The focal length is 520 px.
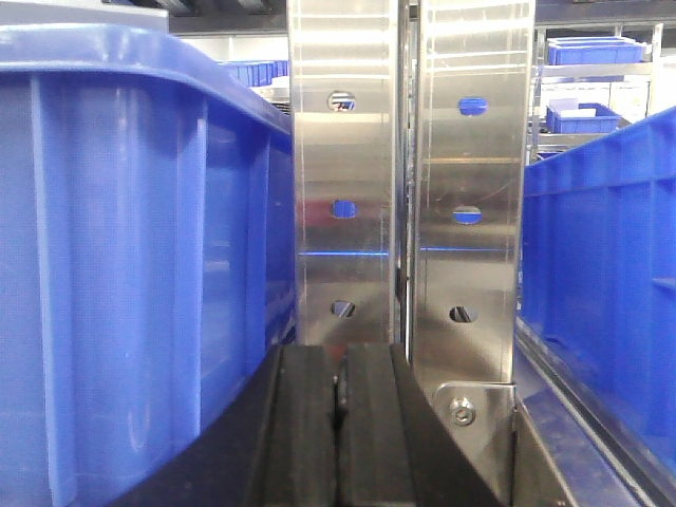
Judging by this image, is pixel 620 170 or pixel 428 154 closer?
pixel 428 154

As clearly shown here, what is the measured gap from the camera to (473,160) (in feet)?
0.737

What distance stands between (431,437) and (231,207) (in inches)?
7.79

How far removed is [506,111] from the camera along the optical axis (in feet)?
0.759

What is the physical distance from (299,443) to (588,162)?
30.4 centimetres

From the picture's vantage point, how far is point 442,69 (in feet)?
0.697

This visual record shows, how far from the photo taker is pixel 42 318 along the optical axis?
0.178 meters

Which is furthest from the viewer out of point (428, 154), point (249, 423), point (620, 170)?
point (620, 170)

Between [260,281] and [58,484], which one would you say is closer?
[58,484]

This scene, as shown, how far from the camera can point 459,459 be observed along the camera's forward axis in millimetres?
75

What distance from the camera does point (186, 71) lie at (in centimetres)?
17.5

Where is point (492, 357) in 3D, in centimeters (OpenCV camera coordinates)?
(8.0, 6.0, 24.8)

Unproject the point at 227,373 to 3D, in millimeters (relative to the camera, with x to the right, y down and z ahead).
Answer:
(-50, 75, 275)

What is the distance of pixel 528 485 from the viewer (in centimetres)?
27.3

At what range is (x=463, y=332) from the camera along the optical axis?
0.219 m

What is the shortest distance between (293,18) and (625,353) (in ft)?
0.784

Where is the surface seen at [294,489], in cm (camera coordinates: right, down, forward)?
(-0.4, 3.5, 7.1)

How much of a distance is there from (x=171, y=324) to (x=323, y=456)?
0.129 meters

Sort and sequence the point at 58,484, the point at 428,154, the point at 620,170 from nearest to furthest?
the point at 58,484 < the point at 428,154 < the point at 620,170

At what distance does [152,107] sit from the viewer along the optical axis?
17.4cm

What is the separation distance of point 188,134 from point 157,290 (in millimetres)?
58

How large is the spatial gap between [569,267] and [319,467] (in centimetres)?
35.0

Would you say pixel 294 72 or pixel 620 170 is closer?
pixel 294 72
